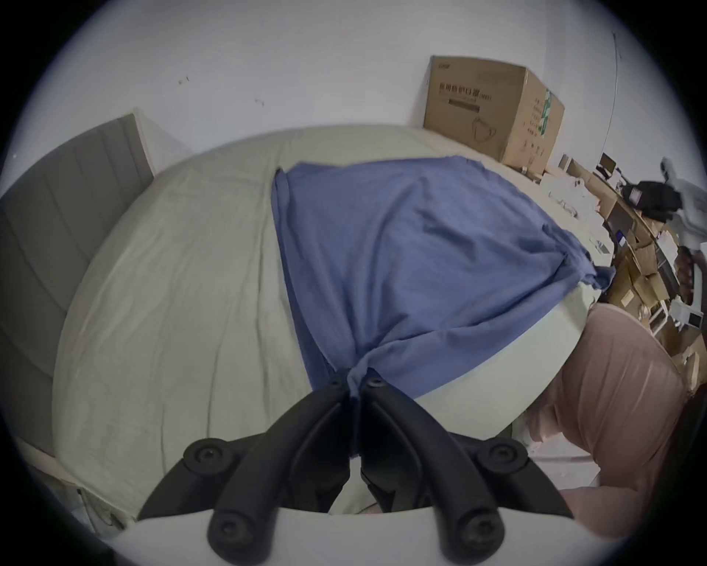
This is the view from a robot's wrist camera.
What's the camera's distance to the spot at [248, 305]?
Answer:
18.8 centimeters
Based on this photo, what's the distance between the spot at [452, 397] and the spot at [325, 203]?
Answer:
28.0 centimeters
depth from camera for the spot at [452, 397]
Answer:
14.0 centimeters
What's the distance to the spot at [225, 383] from the camera position?
Answer:
13.9 centimeters
Verify: the spot at [410, 405] has smaller depth from the camera than the spot at [325, 203]. Answer yes or no.
Answer:
yes
